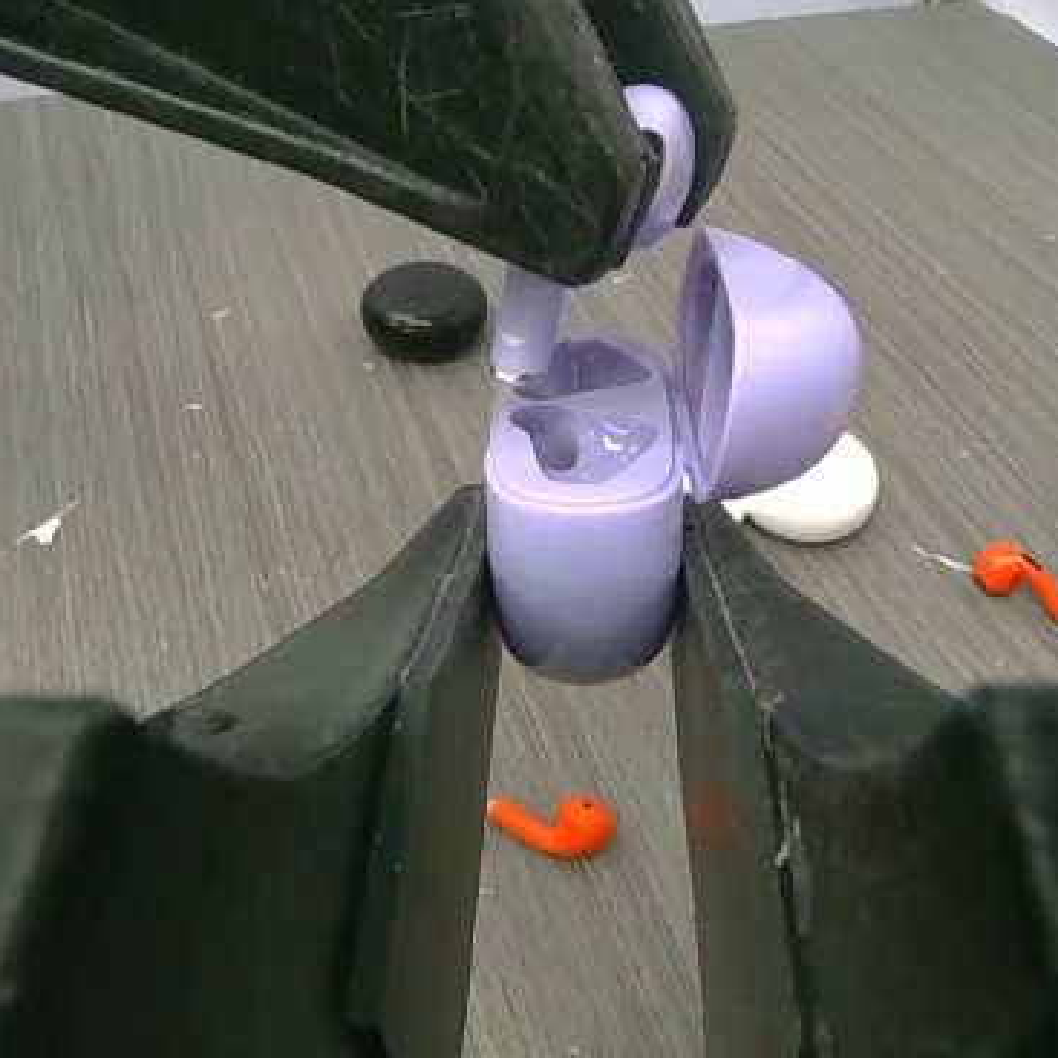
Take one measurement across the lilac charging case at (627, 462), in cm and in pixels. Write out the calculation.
True size ≈ 4.7 cm
Opposite edges: (500, 614), (795, 263)
Size in the image = sqrt((795 - 500)^2 + (614 - 263)^2) = 459 px
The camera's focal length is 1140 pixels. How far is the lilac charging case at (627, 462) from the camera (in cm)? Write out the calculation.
Depth = focal length * true size / size in the image = 1140 * 4.7 / 459 = 11.7 cm
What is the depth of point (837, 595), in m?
0.36
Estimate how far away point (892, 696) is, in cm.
8.0
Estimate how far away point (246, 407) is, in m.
0.41
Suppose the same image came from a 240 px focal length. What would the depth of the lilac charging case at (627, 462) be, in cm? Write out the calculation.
Depth = focal length * true size / size in the image = 240 * 4.7 / 459 = 2.5 cm
